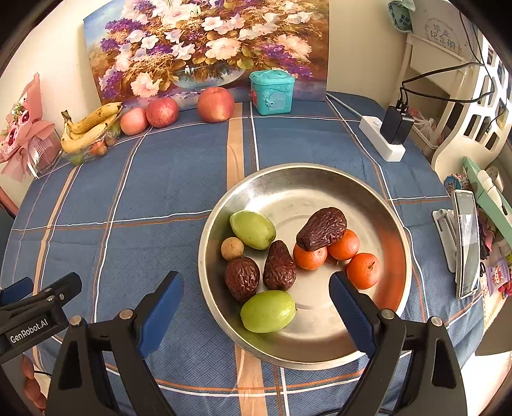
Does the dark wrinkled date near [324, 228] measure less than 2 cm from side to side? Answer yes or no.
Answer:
no
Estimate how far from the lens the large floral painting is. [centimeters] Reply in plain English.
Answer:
The large floral painting sits about 30.9 cm away.
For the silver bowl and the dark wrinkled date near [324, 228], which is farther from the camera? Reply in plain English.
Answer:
Farther: the silver bowl
